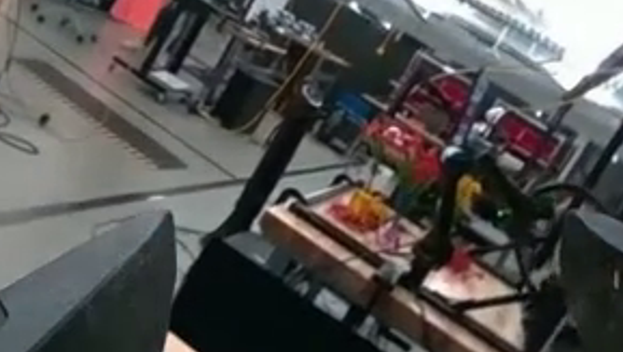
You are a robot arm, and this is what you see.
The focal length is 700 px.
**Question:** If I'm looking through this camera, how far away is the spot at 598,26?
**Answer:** 4.76 meters.

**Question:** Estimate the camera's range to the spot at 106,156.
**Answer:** 4.08 meters.

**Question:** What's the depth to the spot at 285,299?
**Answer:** 1.77 meters.

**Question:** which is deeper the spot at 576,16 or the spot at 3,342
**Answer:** The spot at 576,16.

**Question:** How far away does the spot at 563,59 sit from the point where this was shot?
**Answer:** 4.85 meters.

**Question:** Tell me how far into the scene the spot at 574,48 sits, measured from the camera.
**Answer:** 4.82 meters.

